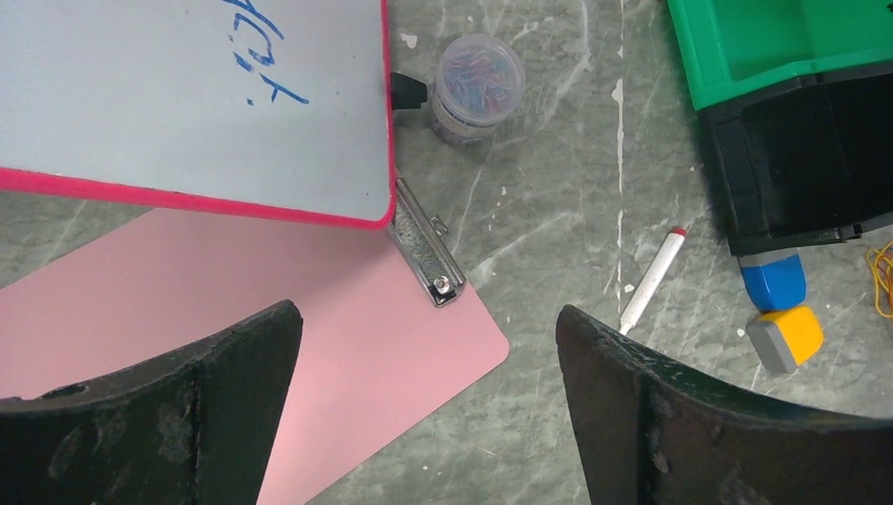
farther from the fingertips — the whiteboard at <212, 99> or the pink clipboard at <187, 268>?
The pink clipboard
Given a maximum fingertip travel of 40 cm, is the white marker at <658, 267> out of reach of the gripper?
No
